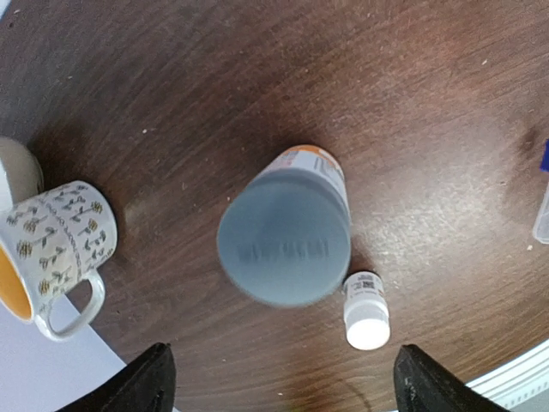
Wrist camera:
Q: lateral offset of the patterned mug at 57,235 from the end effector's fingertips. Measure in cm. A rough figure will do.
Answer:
17 centimeters left
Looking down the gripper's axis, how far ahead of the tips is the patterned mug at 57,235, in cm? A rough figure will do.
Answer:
around 9 centimeters
